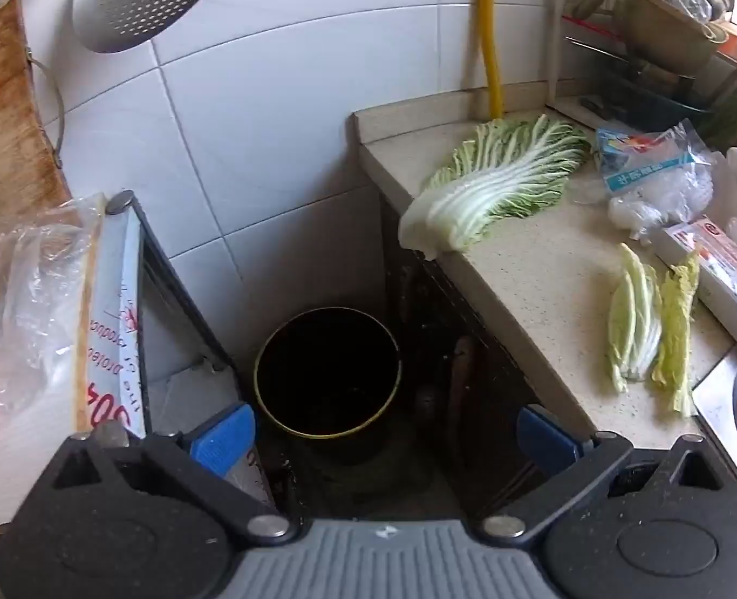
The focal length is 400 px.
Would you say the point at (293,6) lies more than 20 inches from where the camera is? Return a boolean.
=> false
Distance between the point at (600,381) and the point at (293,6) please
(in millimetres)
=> approx. 449 millimetres
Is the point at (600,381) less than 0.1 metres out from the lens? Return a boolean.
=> false
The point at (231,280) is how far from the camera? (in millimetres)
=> approx. 558 millimetres
